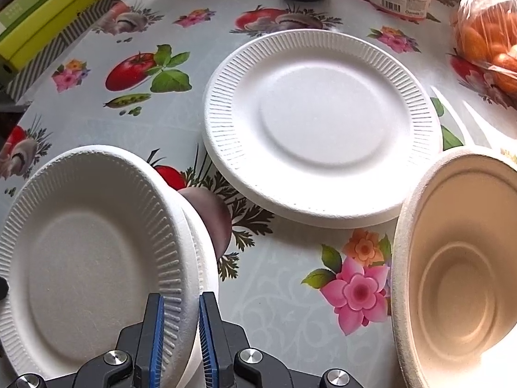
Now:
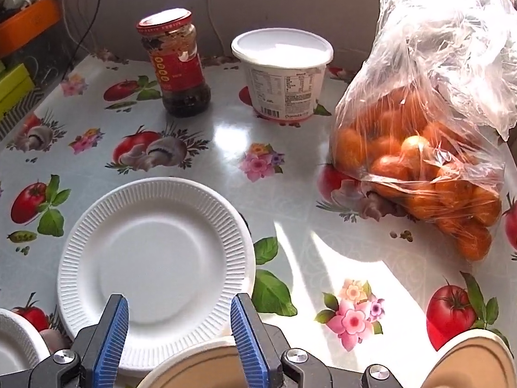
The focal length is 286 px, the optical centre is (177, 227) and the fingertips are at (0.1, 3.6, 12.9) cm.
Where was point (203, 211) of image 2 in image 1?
[369, 61]
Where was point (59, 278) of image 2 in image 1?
[209, 117]
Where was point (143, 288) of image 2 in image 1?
[321, 127]
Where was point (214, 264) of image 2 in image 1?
[396, 111]
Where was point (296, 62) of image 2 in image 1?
out of view
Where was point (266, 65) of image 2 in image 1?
out of view
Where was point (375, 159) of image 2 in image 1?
[494, 55]
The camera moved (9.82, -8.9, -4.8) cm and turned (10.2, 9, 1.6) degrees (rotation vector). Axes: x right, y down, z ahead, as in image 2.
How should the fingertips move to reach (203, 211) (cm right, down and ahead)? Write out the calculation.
In image 1: (369, 61)
Lens distortion: too large to triangulate
Depth ≈ 24.9 cm
Right of the camera = (x − centre x) × depth ÷ focal length = (203 − 177) × 24.9 ÷ 286 = 2.3 cm
Down from the camera = (y − centre y) × depth ÷ focal length = (211 − 227) × 24.9 ÷ 286 = -1.4 cm
From the fingertips = (right, down, depth) − fingertips = (2.3, -1.4, 24.9) − (0.1, 3.6, 12.9) = (2.2, -5.0, 12.0) cm
Is that point where the fingertips would close? no
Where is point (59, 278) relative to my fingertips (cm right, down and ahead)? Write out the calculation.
In image 1: (209, 117)
Lens distortion: too large to triangulate
Depth ≈ 24.7 cm
Right of the camera ≈ -10.9 cm
Down from the camera ≈ 4.7 cm
From the fingertips = (right, down, depth) − fingertips = (-10.9, 4.7, 24.7) − (0.1, 3.6, 12.9) = (-11.0, 1.1, 11.8) cm
Is that point where the fingertips would close? no
